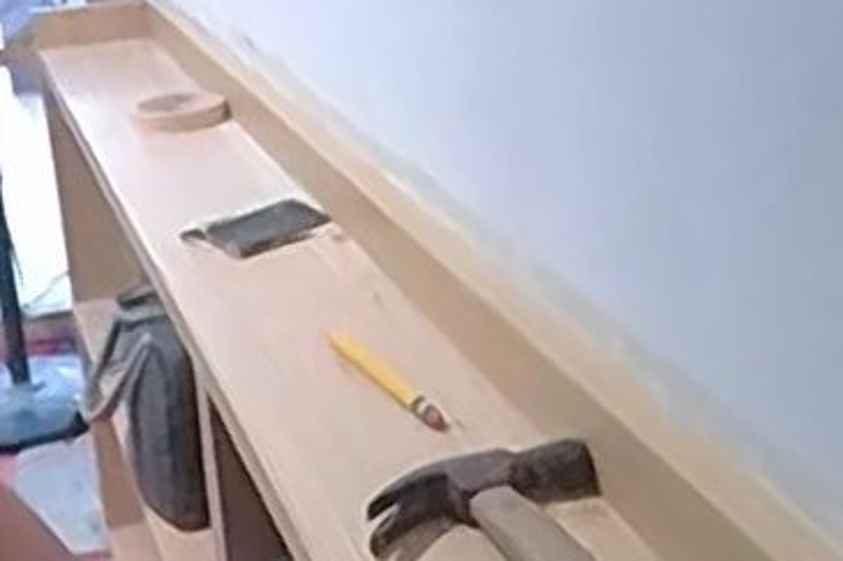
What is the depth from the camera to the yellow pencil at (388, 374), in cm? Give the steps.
Opposite edges: (329, 331), (447, 430)
True size parallel to the image plane ≈ 9.0 cm
Size in the image = √((447 - 329)² + (430 - 331)²) = 154 px
Focal length ≈ 1430 px
Distance from the camera = focal length × true size / size in the image = 1430 × 9.0 / 154 = 83.6 cm
